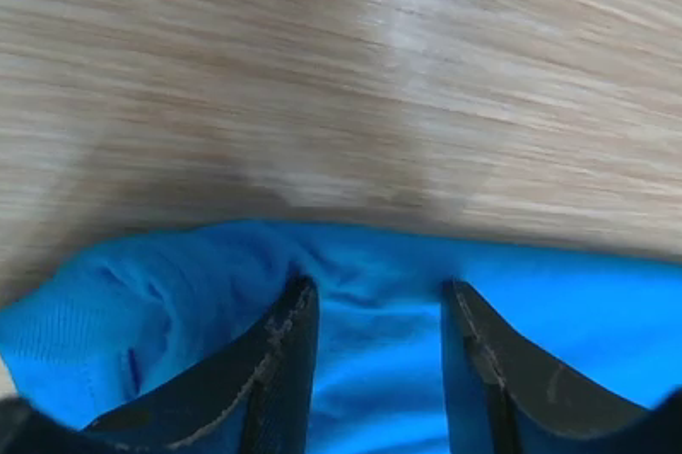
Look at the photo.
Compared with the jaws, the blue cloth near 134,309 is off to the left.
